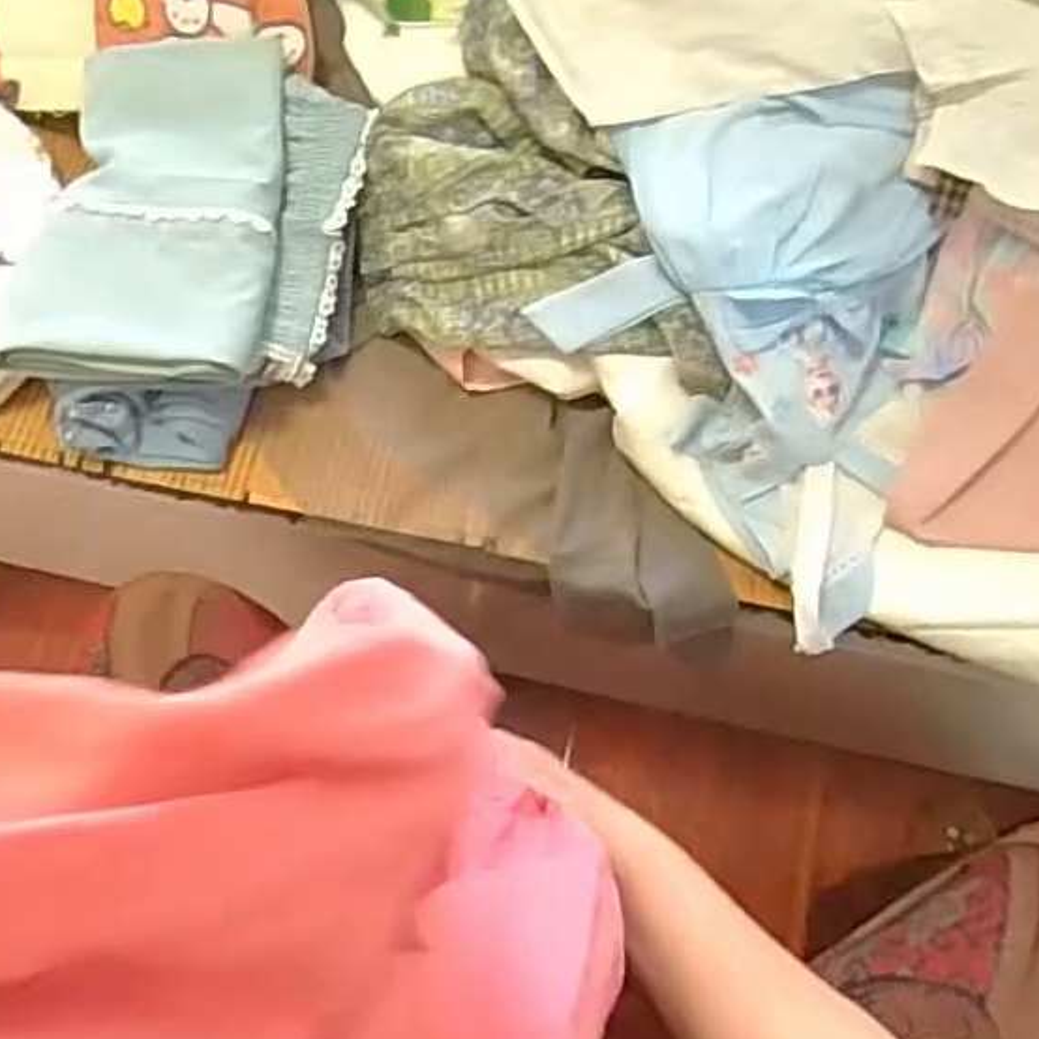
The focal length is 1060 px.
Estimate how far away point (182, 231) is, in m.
0.700
